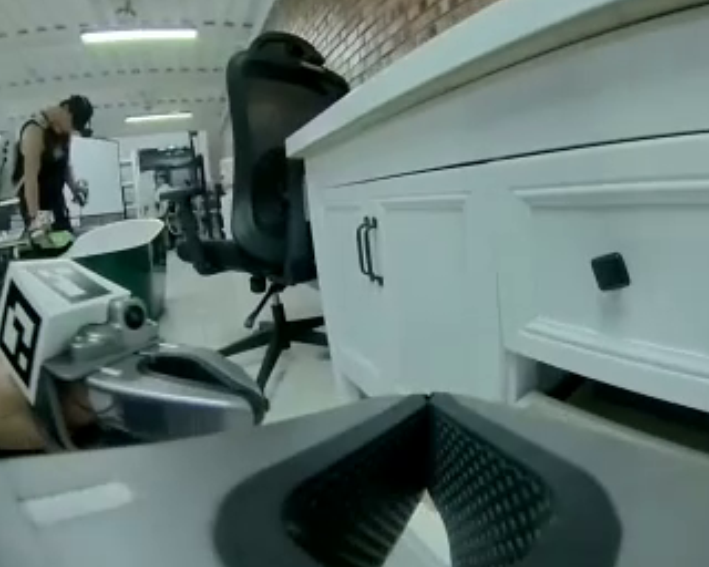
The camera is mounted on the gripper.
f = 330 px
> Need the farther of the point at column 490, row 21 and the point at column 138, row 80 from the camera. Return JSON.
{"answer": "point at column 138, row 80"}
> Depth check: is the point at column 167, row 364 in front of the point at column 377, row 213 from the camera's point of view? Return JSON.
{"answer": true}
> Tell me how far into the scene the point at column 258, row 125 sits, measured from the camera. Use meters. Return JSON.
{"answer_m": 0.933}
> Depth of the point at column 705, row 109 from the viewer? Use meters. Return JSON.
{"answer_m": 0.123}
